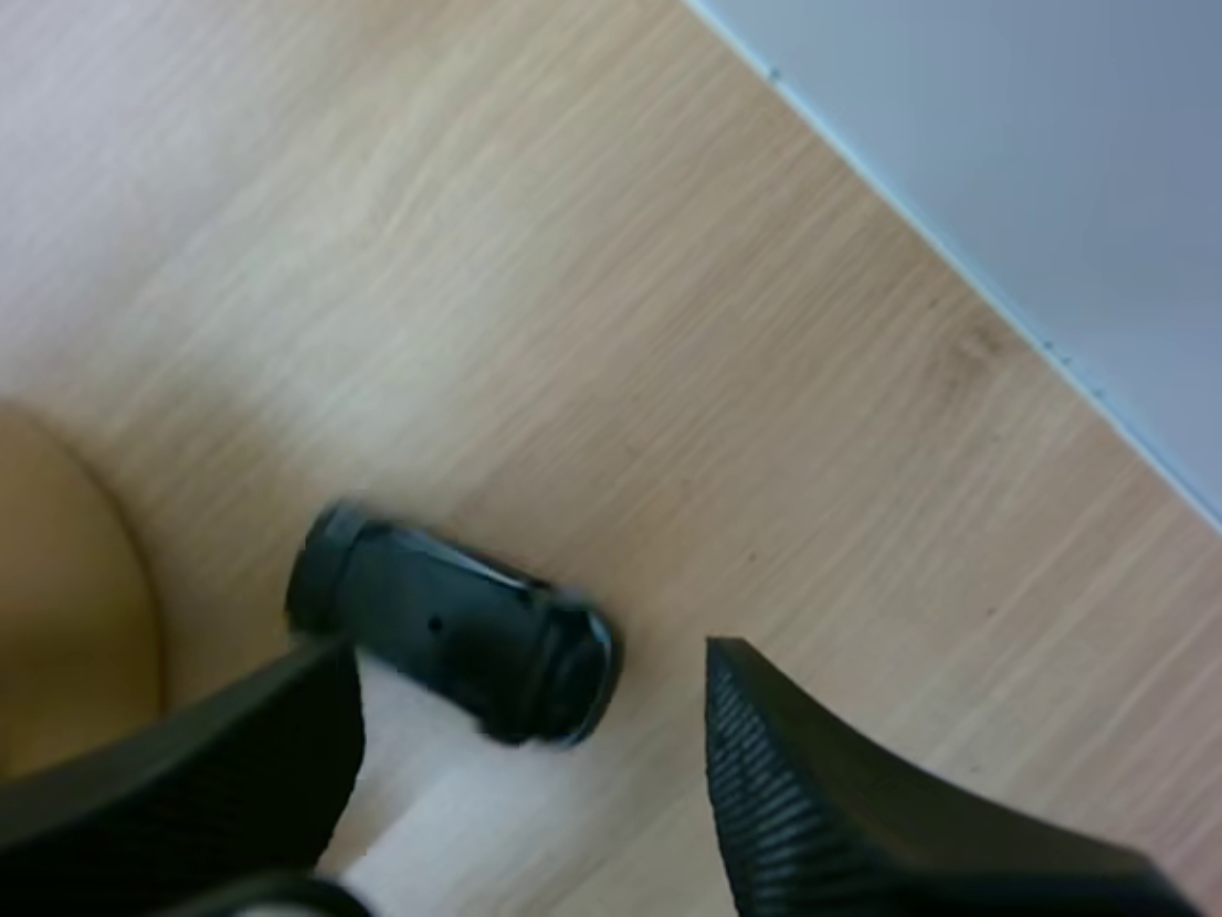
- the small black car physical width: 29 mm
- the small black car distance from lens: 149 mm
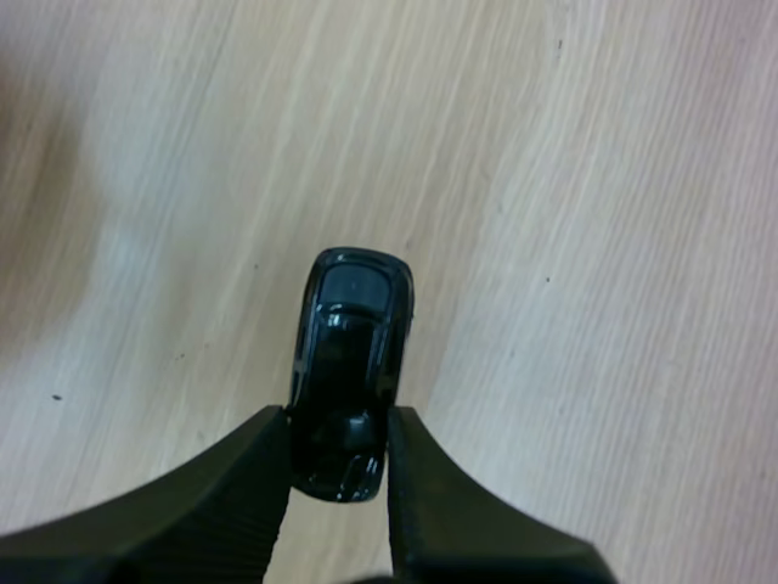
- the car physical width: 27 mm
- the car distance from lens: 117 mm
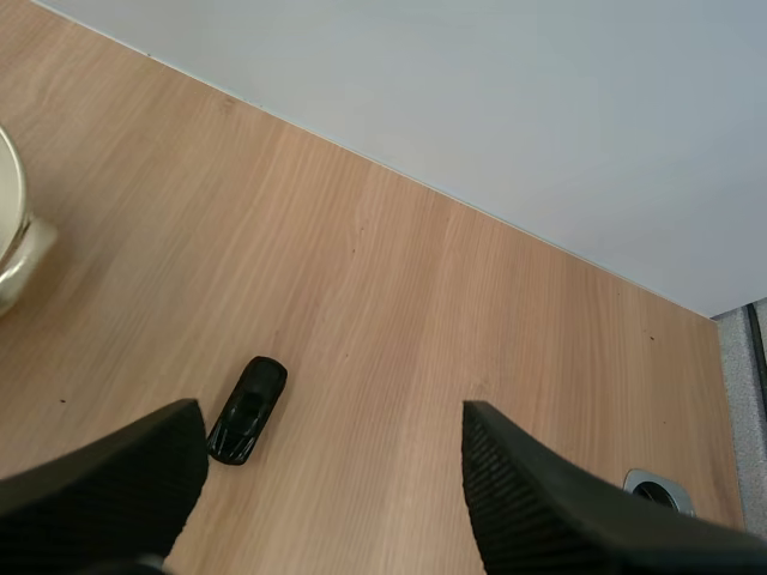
- the car distance from lens: 283 mm
